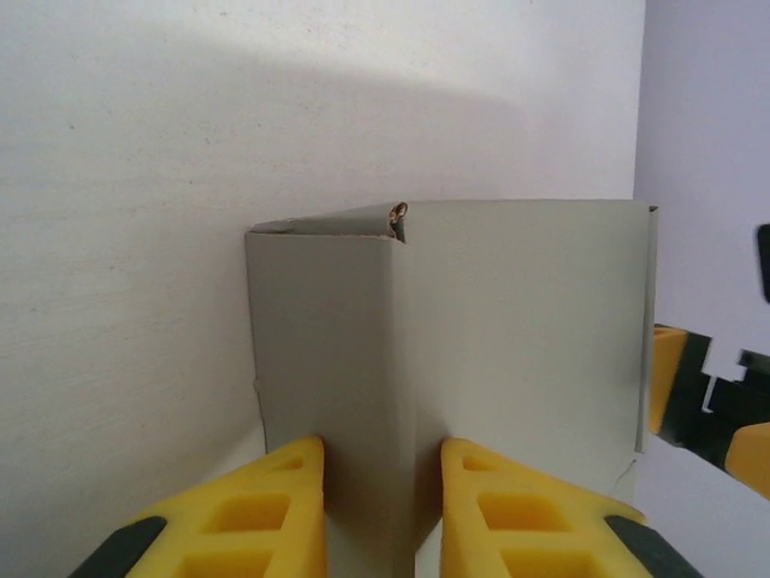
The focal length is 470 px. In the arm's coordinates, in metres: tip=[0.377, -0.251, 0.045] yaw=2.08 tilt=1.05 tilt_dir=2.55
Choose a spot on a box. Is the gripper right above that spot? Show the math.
Box: pixel (529, 348)
Spot straight below the gripper: (276, 432)
Error right in the image ≈ 0.030 m
Error up in the image ≈ 0.020 m
Image right, in the arm's axes = (cos(yaw), sin(yaw)) = (cos(2.08), sin(2.08)) = (-0.487, 0.873)
Image up, in the arm's axes = (-sin(yaw), cos(yaw)) = (-0.873, -0.487)
Move = error right · image right + error up · image up = 0.030 · (-0.487, 0.873) + 0.020 · (-0.873, -0.487) = (-0.032, 0.016) m
Goal = tip + move = (0.377, -0.251) + (-0.032, 0.016) = (0.345, -0.235) m
Length of the move = √((-0.032)² + 0.016²) = 0.036 m
Lined up (within 0.02 m)? 0.036 ≥ 0.02, so no
